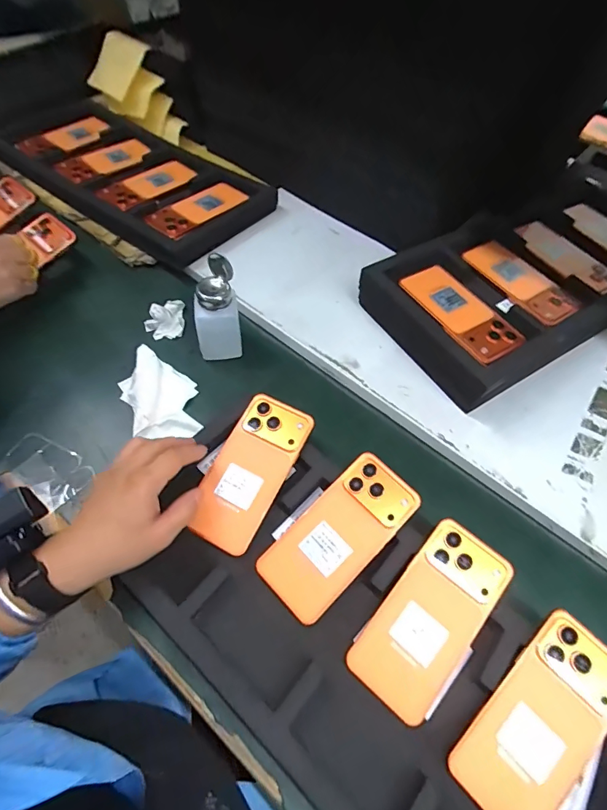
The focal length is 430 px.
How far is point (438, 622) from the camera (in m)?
0.38
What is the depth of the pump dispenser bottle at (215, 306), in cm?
51.3
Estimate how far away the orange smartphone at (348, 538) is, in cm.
41.8
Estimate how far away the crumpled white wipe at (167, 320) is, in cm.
57.5
